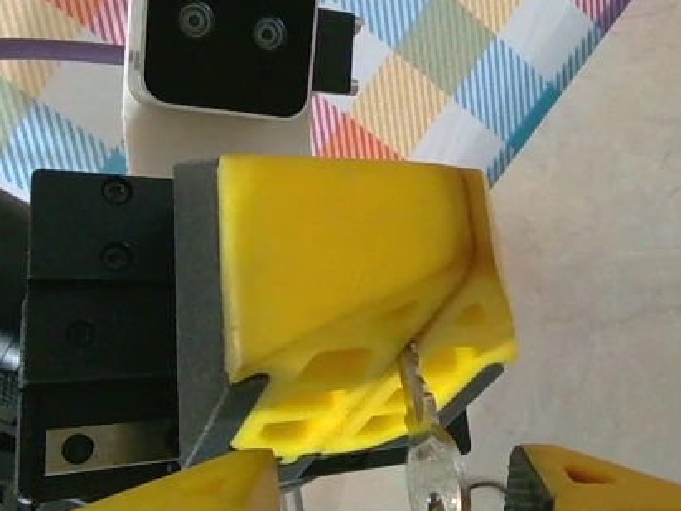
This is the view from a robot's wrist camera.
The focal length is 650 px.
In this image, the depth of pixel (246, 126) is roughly 17 centimeters.
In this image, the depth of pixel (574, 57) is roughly 75 centimeters.
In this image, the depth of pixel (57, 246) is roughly 14 centimeters.
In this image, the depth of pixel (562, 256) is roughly 51 centimeters.
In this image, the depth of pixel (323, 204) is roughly 9 centimeters.
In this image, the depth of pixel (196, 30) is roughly 16 centimeters.
